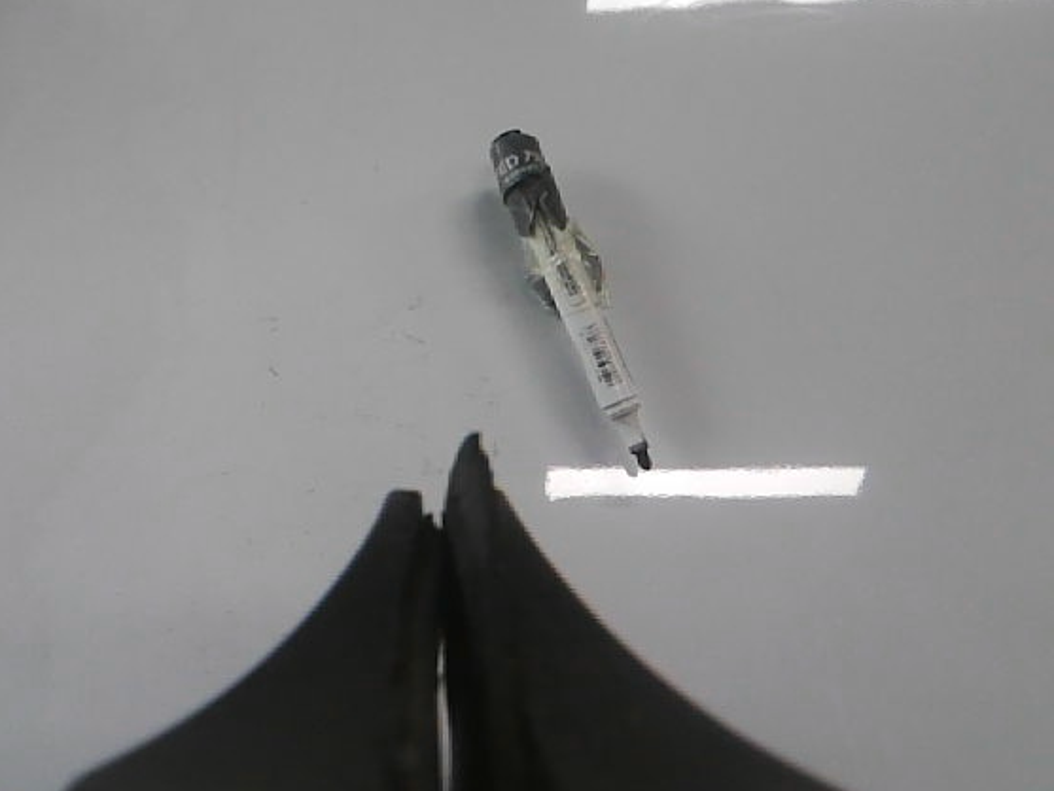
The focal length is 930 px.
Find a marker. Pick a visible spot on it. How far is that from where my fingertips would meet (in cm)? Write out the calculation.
Where the fingertips would meet: pixel (446, 612), depth ≈ 11.6 cm
Marker: pixel (564, 263), depth ≈ 34.1 cm
Forward = object depth - fingertip depth = 34.1 - 11.6 = 22.5 cm
Right of the fingertips ≈ 4.3 cm
Down from the fingertips ≈ -6.4 cm
Straight-line distance = √(forward² + right² + down²) = √(22.5² + 4.3² + (-6.4)²) = 23.8 cm
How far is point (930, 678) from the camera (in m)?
0.326
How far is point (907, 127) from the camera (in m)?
0.372
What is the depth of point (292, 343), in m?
0.366
